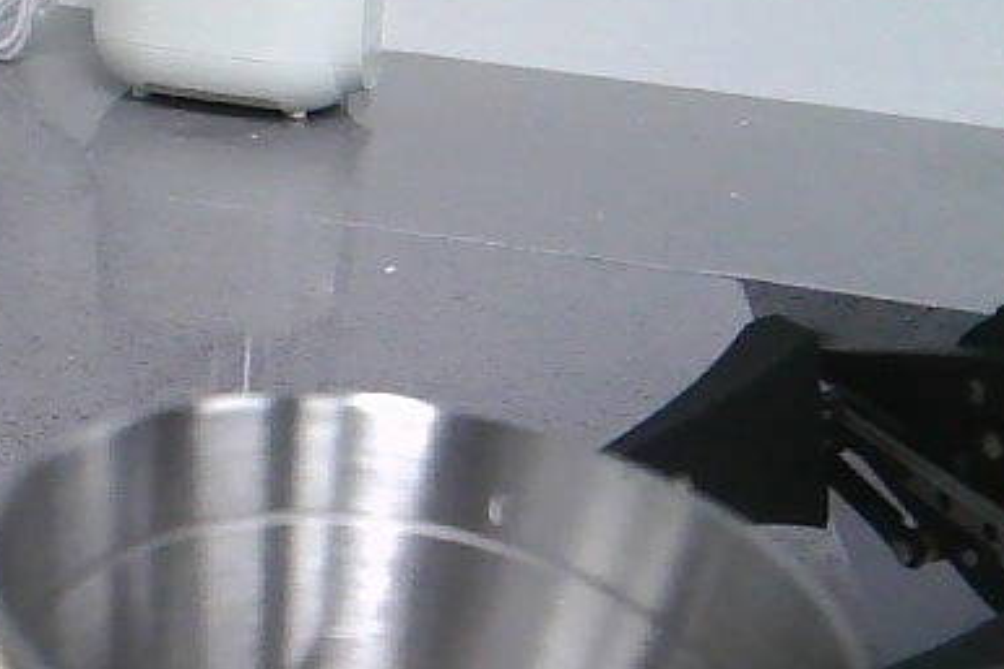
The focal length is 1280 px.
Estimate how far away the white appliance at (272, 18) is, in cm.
92.3
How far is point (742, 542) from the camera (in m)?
0.087
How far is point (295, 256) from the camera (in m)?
0.680
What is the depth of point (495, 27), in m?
1.219
